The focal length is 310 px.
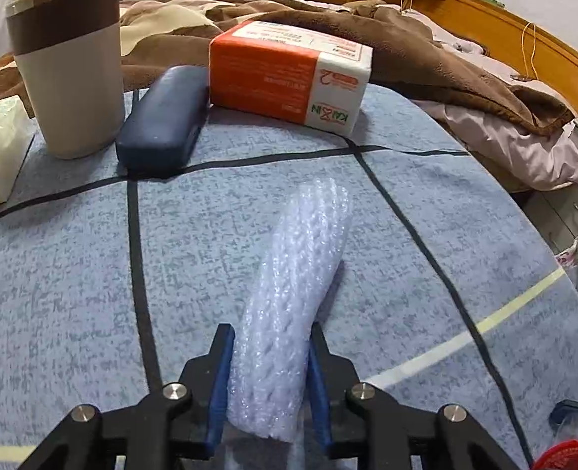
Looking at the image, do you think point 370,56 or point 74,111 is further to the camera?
point 370,56

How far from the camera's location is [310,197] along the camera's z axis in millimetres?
137

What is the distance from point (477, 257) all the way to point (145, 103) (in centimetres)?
25.9

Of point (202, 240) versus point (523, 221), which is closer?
point (202, 240)

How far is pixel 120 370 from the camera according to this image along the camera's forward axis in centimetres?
10.4

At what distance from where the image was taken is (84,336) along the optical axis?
0.109 meters

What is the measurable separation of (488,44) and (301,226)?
1.696m

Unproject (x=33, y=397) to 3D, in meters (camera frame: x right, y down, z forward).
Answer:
(-0.109, 0.068, 0.084)

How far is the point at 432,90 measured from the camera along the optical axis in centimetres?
55.6

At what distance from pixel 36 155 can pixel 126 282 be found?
6.44 inches

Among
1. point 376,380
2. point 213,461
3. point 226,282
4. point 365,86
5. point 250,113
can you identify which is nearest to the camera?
point 213,461

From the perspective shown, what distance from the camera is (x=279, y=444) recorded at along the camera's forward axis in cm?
9.8

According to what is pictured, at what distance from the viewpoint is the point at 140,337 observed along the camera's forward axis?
115mm

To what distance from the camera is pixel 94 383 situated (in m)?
0.097

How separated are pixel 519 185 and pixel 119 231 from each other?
938 mm

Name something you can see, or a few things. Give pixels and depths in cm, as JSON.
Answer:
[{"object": "brown-banded tumbler", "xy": [71, 67], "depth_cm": 13.9}, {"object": "orange-white box", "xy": [292, 75], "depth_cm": 21.4}, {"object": "blue case", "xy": [164, 128], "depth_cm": 18.3}]

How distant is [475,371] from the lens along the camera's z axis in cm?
12.8

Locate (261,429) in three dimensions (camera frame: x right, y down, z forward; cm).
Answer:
(-0.8, 6.2, 8.5)
